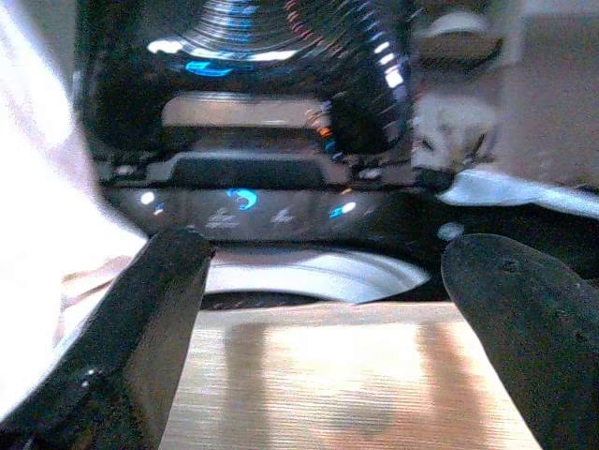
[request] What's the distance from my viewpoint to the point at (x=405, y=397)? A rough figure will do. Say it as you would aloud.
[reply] One hundred twenty-three millimetres.
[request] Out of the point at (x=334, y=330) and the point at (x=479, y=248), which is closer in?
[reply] The point at (x=479, y=248).
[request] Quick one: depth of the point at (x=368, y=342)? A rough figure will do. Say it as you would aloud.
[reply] One hundred twenty-six millimetres.
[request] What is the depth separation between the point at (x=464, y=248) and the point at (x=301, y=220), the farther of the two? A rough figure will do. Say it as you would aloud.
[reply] Three hundred eighty-nine millimetres.
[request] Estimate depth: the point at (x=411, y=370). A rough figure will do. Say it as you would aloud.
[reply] One hundred twenty-four millimetres.
